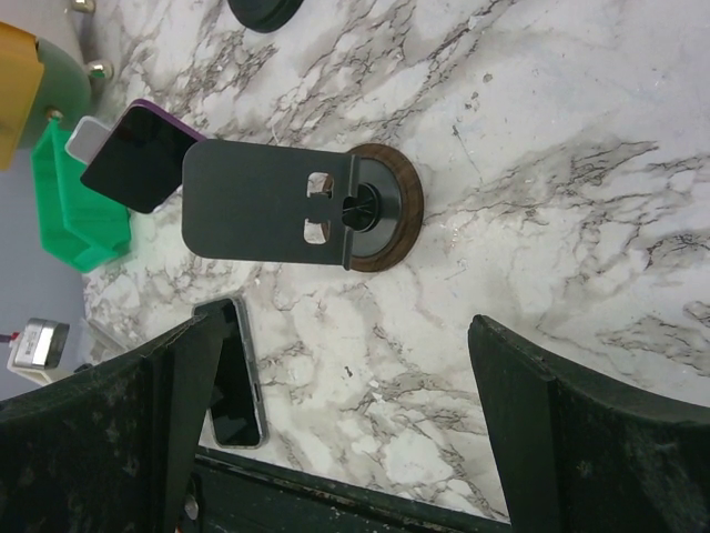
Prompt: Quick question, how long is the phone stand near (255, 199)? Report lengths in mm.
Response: close to 150 mm

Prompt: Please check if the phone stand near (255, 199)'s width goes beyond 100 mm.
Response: No

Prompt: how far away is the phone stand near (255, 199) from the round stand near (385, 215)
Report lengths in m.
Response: They're about 0.094 m apart.

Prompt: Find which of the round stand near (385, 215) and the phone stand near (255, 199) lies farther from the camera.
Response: The round stand, I'd say.

